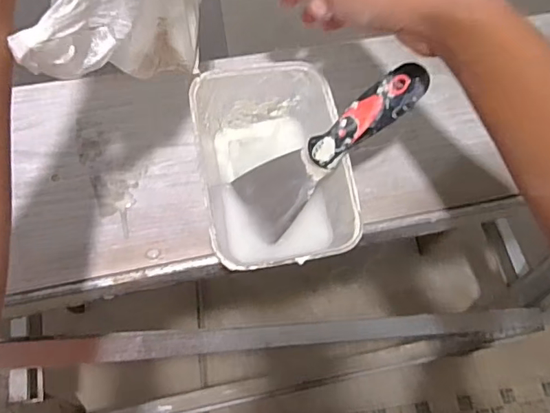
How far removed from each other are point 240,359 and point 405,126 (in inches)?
45.28

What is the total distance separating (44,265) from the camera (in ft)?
1.422

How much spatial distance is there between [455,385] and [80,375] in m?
1.067

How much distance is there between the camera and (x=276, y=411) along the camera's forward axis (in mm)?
1428

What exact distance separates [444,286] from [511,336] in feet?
1.682

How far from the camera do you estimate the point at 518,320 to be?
1.047 metres

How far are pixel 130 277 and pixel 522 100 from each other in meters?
0.332

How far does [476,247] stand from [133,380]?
3.570 feet

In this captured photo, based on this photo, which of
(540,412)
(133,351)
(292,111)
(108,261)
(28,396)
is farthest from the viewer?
(540,412)

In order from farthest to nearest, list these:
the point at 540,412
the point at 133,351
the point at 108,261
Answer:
the point at 540,412, the point at 133,351, the point at 108,261

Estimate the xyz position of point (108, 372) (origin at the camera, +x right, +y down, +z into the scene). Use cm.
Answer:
(-47.2, 46.8, 142.5)

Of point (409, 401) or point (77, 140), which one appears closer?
point (77, 140)

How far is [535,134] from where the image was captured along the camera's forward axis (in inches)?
11.24

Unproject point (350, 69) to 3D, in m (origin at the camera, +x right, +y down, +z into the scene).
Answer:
(0.082, -0.148, 0.548)

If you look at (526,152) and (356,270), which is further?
(356,270)

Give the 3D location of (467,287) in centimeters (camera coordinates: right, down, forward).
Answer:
(59.8, 25.1, 156.7)

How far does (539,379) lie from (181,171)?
4.608 ft

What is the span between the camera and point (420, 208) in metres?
0.481

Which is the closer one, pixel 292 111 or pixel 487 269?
pixel 292 111

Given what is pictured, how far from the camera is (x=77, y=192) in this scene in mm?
460

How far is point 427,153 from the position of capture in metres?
0.503

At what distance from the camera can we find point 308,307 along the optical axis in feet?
4.982

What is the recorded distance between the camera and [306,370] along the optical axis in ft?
4.652
